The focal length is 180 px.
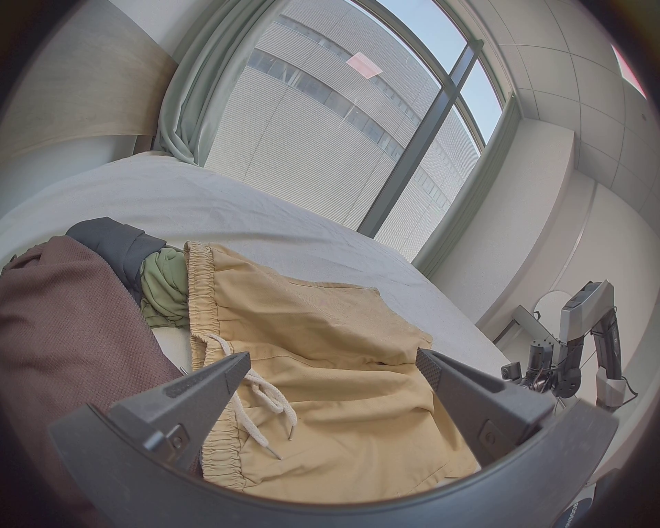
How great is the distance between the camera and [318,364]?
19.8 centimetres

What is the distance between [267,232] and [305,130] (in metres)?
0.905

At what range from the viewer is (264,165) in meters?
0.992

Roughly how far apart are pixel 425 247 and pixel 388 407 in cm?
183.1

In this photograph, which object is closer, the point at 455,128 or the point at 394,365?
the point at 394,365

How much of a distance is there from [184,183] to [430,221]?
1.969 m

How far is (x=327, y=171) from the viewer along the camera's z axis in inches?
46.27

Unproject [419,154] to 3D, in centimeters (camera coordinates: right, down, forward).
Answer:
(71.9, -87.7, 118.6)

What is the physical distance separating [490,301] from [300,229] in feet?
6.471

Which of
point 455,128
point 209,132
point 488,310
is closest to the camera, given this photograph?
point 209,132

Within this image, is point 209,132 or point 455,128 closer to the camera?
point 209,132

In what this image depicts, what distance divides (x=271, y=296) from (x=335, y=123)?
1278 mm

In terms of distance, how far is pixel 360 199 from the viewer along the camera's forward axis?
139.7 cm

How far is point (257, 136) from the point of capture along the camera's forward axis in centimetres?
87.9

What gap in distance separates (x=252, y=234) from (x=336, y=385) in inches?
15.11

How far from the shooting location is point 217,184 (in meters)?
0.633

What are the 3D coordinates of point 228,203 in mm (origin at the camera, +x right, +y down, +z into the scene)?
(-330, -201, 522)

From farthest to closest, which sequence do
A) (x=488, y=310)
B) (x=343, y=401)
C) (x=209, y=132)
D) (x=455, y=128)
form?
(x=488, y=310) → (x=455, y=128) → (x=209, y=132) → (x=343, y=401)

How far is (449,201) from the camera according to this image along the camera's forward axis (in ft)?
5.326

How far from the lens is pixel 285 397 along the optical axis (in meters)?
0.150

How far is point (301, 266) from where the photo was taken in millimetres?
431

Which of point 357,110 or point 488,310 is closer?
point 357,110

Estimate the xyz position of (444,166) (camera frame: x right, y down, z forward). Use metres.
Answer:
(1.102, -0.936, 1.381)
